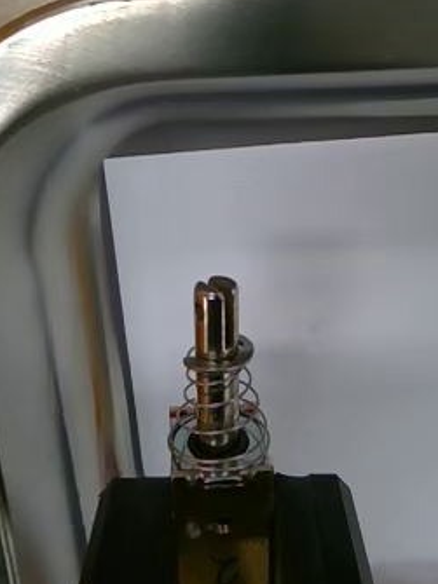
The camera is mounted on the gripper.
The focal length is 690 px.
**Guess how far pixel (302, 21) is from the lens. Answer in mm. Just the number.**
78

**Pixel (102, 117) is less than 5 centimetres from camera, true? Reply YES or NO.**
NO

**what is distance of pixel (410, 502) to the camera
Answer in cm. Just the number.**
14.5

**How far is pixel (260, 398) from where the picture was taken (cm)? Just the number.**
13.4

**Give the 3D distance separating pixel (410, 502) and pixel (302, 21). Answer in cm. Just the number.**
10.4

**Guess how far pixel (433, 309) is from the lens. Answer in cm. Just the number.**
12.7

